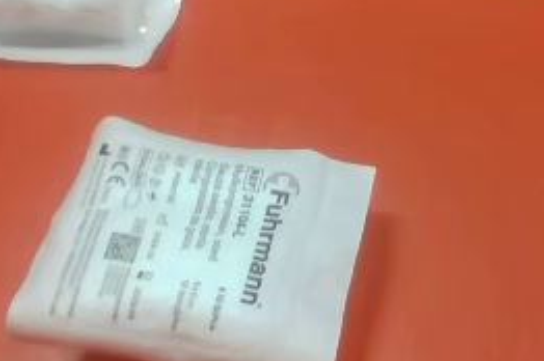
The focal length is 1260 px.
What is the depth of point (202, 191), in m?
0.35
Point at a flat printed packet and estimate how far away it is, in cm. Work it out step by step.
Pixel: (202, 254)
Opposite edges: (54, 218), (350, 282)
Size in pixels = sqrt((350 - 54)**2 + (282 - 218)**2) = 303 px
True size ~ 8.4 cm
Distance from the camera = focal length * true size / size in pixels = 1260 * 8.4 / 303 = 34.9 cm
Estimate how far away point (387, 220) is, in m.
0.38
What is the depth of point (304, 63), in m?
0.41
